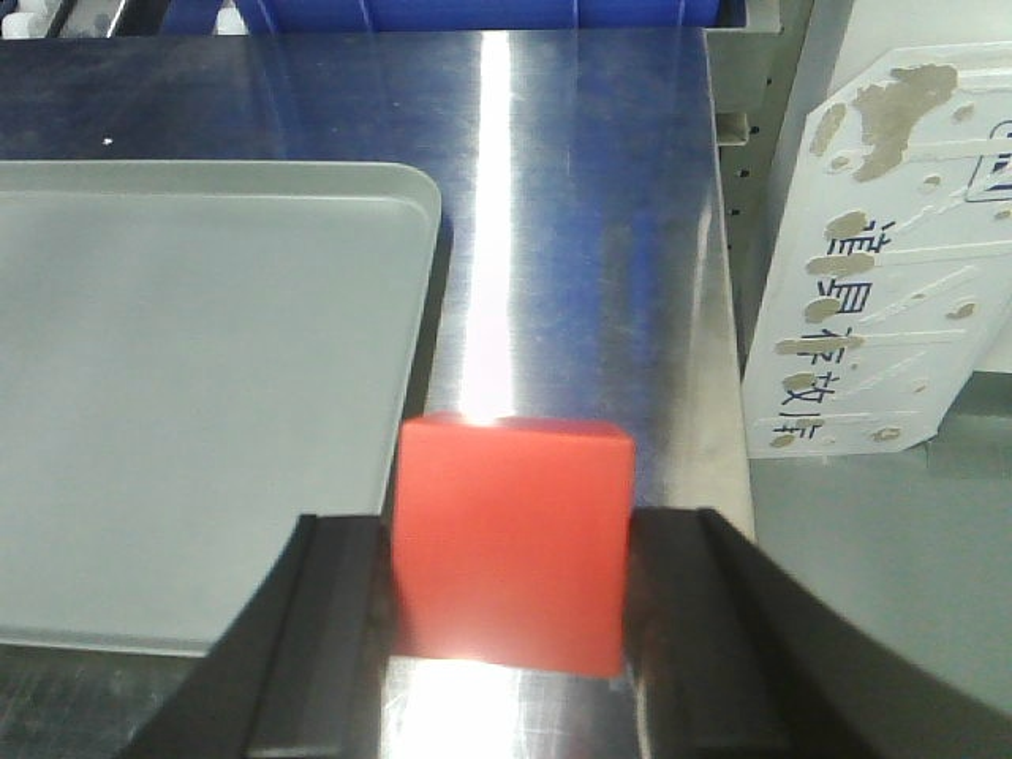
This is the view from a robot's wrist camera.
Depth reading at the white board?
a) 2402 millimeters
b) 847 millimeters
c) 1426 millimeters
d) 503 millimeters
Answer:
b
Depth reading at the red block?
a) 104 millimeters
b) 175 millimeters
Answer:
a
What would you say the width of the red block is?
a) 48 millimeters
b) 20 millimeters
c) 13 millimeters
d) 31 millimeters
Answer:
d
I'm wondering how far the white board is from the red block.
a) 1445 millimeters
b) 2434 millimeters
c) 509 millimeters
d) 858 millimeters
Answer:
d
